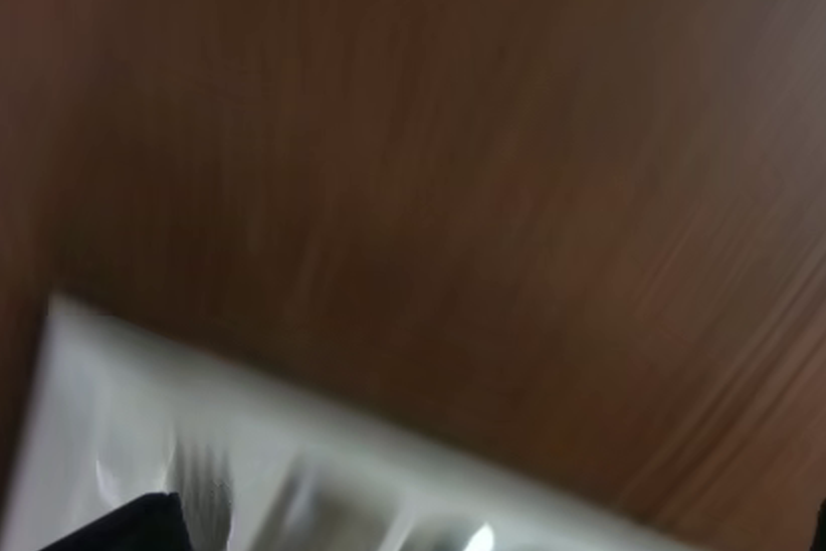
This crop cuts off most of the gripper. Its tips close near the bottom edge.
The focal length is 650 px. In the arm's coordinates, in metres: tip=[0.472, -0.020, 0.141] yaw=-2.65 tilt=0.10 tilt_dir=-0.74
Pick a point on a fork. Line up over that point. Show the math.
Fork: pixel (201, 471)
Spot straight below the gripper: (509, 251)
Gap right in the image ≈ -0.125 m
Gap up in the image ≈ -0.096 m
Image right, in the arm's axes = (cos(yaw), sin(yaw)) = (cos(-2.65), sin(-2.65)) = (-0.882, -0.472)
Image up, in the arm's axes = (-sin(yaw), cos(yaw)) = (0.472, -0.882)
Move = gap right * image right + gap up * image up = -0.125 * (-0.882, -0.472) + (-0.096) * (0.472, -0.882) = (0.065, 0.144) m
Target = tip + move = (0.472, -0.020) + (0.065, 0.144) = (0.537, 0.124) m
Distance to move = sqrt(0.065^2 + 0.144^2) = 0.158 m
Lined up already (within 0.02 m)? 0.158 >= 0.02, so no
